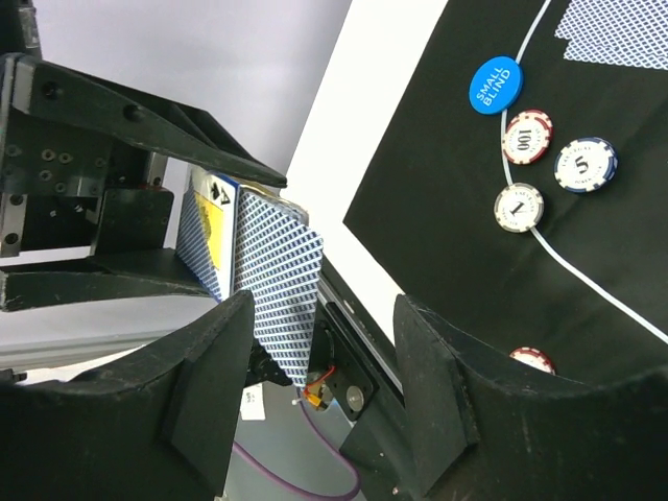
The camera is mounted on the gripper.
1. From the camera's view, if a tape measure were pulled out from the gripper to reach the red-edged chip near (527, 136), which way would it extend, right or left?
Right
2. With the least rotation, the arm should get the red-edged chip near (527, 136) off the edge of the image. Should the camera yaw right or left?
Left
3. Someone facing the camera is told to glance toward the blue disc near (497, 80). With 12 o'clock straight ahead, should they glance nearer 3 o'clock or 9 o'clock?
9 o'clock
4. If the blue disc were pushed a little toward the left edge of the frame, would it get farther from the centre?
No
